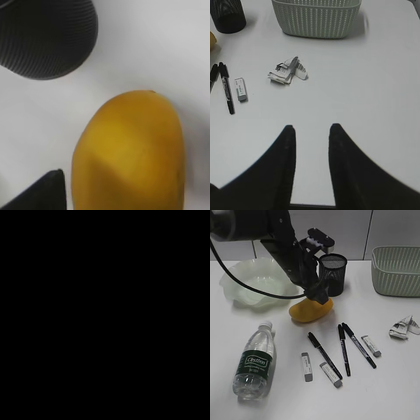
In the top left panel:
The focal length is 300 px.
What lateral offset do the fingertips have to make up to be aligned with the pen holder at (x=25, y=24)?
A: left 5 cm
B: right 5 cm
A
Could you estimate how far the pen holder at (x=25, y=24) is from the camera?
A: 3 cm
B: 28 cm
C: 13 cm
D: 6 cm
C
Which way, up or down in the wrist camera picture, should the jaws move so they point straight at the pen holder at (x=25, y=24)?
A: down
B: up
B
